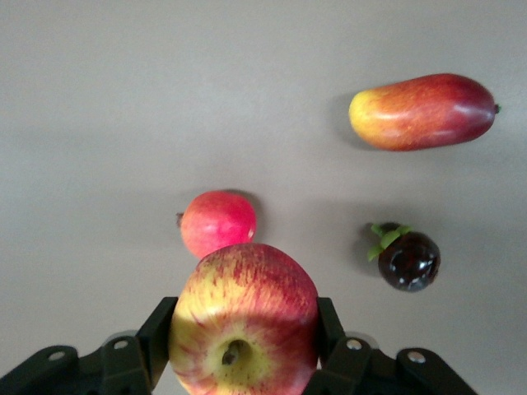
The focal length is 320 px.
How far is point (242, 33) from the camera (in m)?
0.332
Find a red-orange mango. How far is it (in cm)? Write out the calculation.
Pixel: (422, 112)
Opposite edges: (418, 78), (429, 148)
Size in pixels = √((429 - 418)² + (148 - 78)²) = 71 px
Physical size ≈ 6.1 cm
Depth = focal length · physical size / size in pixels = 320 · 6.1 / 71 = 27.5 cm
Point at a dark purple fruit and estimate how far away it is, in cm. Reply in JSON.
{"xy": [408, 259], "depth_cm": 30.4}
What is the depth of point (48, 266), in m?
0.449
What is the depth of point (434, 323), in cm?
36.2
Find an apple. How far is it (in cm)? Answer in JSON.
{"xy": [244, 321], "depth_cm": 12.4}
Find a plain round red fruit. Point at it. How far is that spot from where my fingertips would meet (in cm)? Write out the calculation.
Where the fingertips would meet: at (246, 321), depth ≈ 16.4 cm
Plain round red fruit: at (218, 223), depth ≈ 31.6 cm
Ahead = object depth - fingertip depth = 31.6 - 16.4 = 15.2 cm
Right of the fingertips ≈ -3.7 cm
Down from the fingertips ≈ -4.0 cm
Distance = √(ahead² + right² + down²) = √(15.2² + (-3.7)² + (-4.0)²) = 16.1 cm
